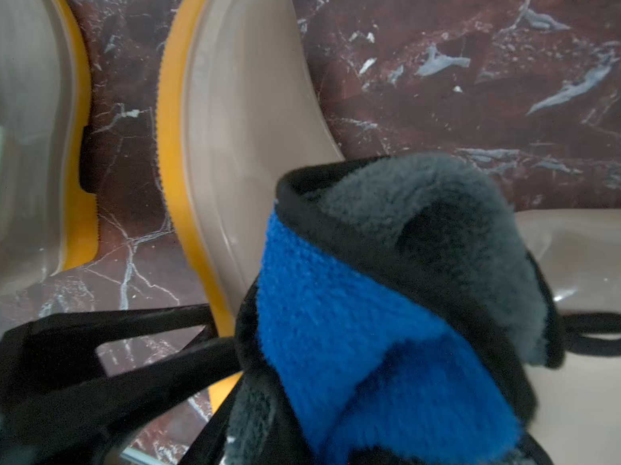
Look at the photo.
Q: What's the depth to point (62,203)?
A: It's 0.230 m away.
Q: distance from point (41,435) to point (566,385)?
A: approx 0.203 m
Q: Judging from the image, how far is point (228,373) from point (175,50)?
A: 0.119 m or so.
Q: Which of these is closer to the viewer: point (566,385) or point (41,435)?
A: It looks like point (41,435) is nearer.
